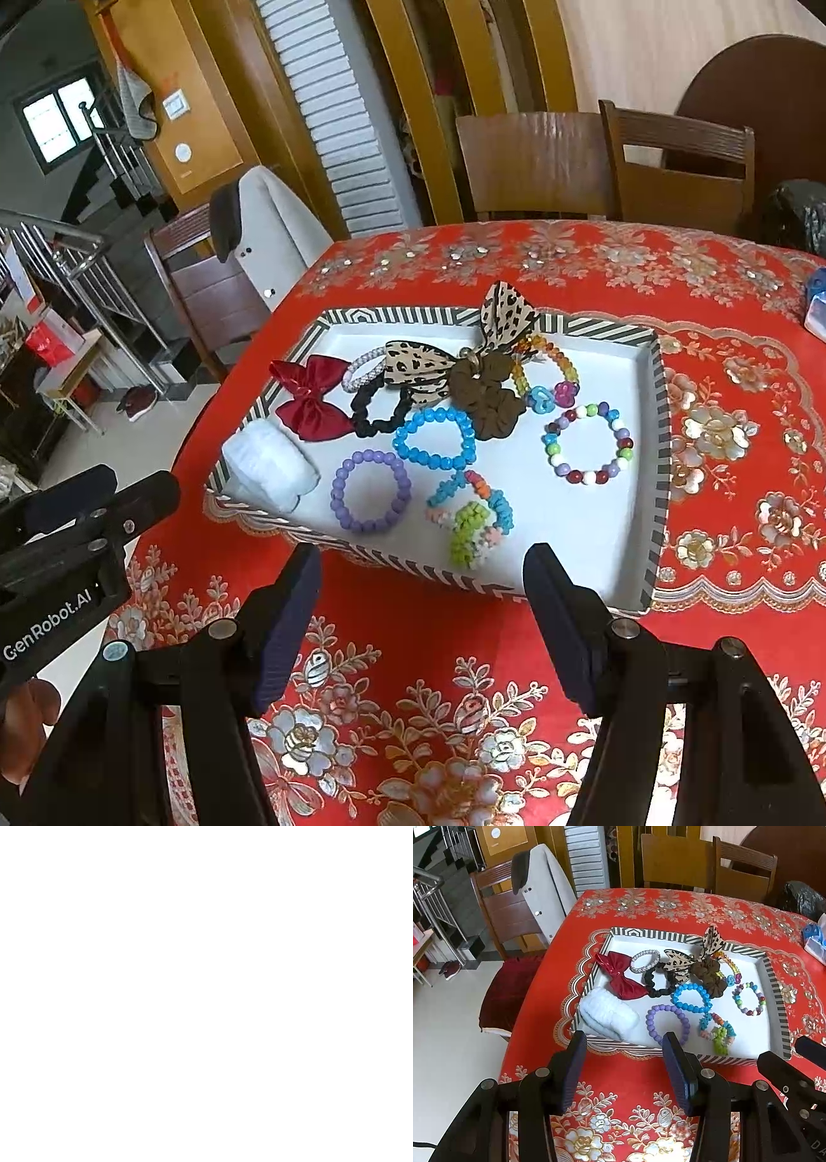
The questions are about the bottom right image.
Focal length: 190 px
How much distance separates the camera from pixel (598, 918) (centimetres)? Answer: 45.3
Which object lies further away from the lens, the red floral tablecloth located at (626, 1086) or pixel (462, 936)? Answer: pixel (462, 936)
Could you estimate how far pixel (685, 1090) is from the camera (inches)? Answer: 2.8
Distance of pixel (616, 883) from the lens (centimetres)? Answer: 109.6
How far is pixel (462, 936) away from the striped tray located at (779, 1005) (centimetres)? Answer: 238.7
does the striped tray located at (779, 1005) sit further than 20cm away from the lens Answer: Yep.
